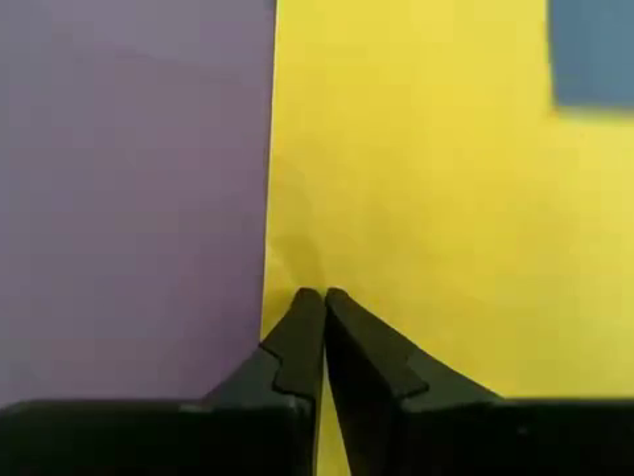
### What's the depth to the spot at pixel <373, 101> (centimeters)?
Close to 11.6 centimeters.

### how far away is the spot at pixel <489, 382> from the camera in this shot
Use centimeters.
It's roughly 12.0 centimeters from the lens.

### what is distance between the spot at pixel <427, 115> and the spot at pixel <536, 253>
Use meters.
Somewhere around 0.048 meters.

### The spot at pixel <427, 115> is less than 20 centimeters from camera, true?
yes

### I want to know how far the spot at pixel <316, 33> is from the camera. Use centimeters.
Approximately 11.5 centimeters.

